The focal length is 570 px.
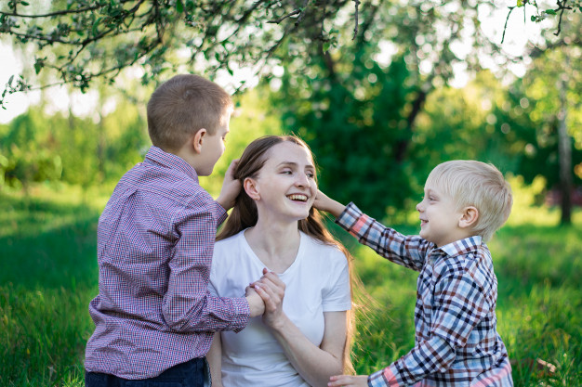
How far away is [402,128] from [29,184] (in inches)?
356

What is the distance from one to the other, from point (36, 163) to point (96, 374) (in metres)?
12.6

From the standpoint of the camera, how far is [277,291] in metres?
2.36

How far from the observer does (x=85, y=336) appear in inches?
144

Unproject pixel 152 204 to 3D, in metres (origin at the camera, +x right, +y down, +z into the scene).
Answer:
(-0.51, 0.04, 2.11)

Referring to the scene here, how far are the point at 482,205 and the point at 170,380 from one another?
1.39 m

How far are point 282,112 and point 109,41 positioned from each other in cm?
364

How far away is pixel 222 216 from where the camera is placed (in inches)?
103

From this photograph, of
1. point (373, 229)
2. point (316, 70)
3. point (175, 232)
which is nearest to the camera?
point (175, 232)

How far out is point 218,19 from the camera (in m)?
3.98

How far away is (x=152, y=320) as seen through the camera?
6.88ft

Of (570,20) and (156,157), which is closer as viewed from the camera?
(156,157)

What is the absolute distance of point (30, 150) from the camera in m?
15.0

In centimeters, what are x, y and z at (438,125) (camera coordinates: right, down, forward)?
(291, -134, 1131)

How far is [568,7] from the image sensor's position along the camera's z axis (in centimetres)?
259

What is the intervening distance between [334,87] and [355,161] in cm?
122

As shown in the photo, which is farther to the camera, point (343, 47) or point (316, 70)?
point (316, 70)

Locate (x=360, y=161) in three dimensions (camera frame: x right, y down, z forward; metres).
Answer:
(1.11, -0.52, 9.19)

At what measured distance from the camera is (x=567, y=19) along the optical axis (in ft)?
19.8

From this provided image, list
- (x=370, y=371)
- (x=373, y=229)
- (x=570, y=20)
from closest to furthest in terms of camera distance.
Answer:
1. (x=373, y=229)
2. (x=370, y=371)
3. (x=570, y=20)

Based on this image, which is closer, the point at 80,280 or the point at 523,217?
the point at 80,280

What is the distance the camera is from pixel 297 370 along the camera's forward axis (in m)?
2.48

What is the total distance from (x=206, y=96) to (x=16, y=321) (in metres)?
2.27
